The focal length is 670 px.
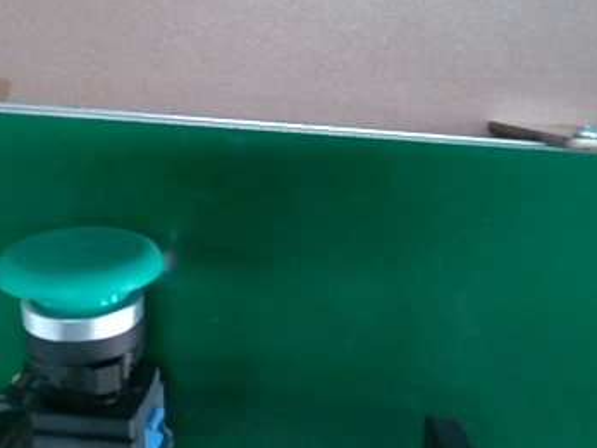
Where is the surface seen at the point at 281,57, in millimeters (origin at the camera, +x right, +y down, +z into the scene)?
(-6, -58, 231)

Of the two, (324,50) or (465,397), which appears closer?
(465,397)

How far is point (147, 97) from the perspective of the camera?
0.775 feet

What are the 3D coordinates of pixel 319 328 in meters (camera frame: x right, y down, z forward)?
(0.005, 0.027, 0.179)

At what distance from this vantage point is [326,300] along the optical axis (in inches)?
6.97

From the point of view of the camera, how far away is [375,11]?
0.744 ft

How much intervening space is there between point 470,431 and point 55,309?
0.113m

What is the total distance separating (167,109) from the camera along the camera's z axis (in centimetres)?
23.7

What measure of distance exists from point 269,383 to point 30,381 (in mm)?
61

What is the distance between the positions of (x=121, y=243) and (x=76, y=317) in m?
0.022

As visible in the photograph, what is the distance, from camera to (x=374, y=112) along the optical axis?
0.770 feet

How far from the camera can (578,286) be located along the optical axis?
175 mm

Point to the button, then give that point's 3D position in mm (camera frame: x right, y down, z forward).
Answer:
(81,378), at (-51, 36, 158)

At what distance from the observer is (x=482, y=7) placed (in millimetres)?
226

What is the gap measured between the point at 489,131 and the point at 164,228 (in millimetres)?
124

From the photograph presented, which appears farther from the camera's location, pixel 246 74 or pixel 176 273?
pixel 246 74

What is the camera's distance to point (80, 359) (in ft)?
0.514
